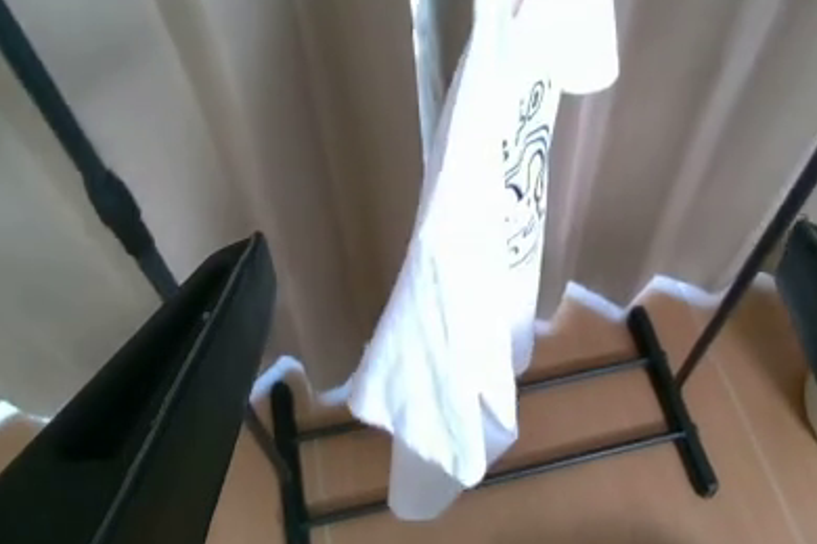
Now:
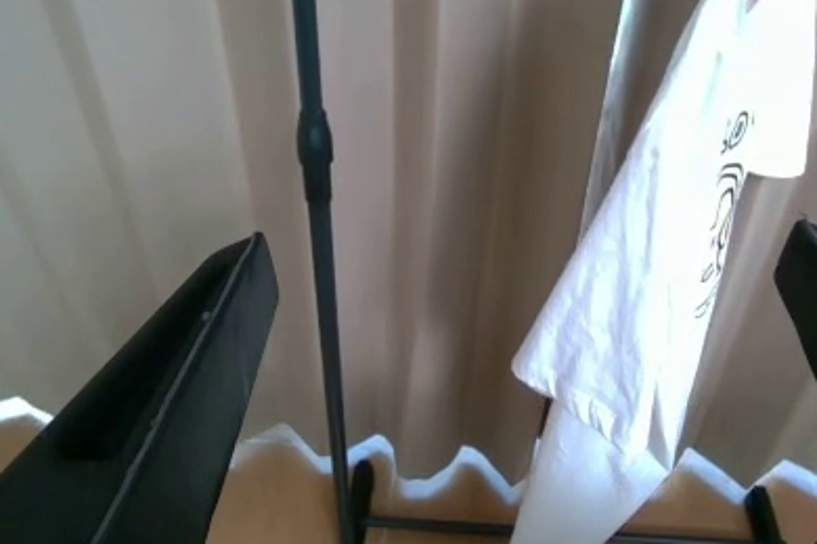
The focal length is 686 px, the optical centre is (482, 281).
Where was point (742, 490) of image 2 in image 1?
[622, 312]
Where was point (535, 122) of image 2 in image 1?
[345, 59]
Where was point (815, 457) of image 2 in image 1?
[684, 268]
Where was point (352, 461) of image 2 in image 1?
[268, 386]
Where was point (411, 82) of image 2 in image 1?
[196, 53]
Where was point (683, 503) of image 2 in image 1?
[575, 332]
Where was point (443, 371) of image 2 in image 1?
[324, 295]
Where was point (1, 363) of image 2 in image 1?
out of view
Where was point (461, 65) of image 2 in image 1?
[246, 25]
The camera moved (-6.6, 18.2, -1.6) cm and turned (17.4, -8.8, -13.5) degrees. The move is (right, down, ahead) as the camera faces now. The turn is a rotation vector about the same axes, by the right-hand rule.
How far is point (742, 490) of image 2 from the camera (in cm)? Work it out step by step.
Same point in image 1: (622, 312)
Lens distortion: small
With the camera's turn undone = (622, 312) rotated by (-17.4, 8.8, 13.5) degrees = (712, 586)
Shift in y = 586 − 490 = 96 px
Pixels from centre = 586 − 281 = 305 px
Depth = (focal length × move down − pixels from centre × move ahead) / shift = (686 × 18.2 − 305 × (-1.6)) / 96 = (12485.2 − (-488)) / 96 = 12973.2 / 96 = 135.1 cm
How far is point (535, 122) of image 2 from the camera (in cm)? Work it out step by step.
Same point in image 1: (345, 59)
Lens distortion: small
With the camera's turn undone = (345, 59) rotated by (-17.4, 8.8, 13.5) degrees = (484, 263)
Shift in y = 263 − 122 = 141 px
Pixels from centre = 263 − 281 = -18 px
Depth = (focal length × move down − pixels from centre × move ahead) / shift = (686 × 18.2 − (-18) × (-1.6)) / 141 = (12485.2 − 28.8) / 141 = 12456.4 / 141 = 88.3 cm
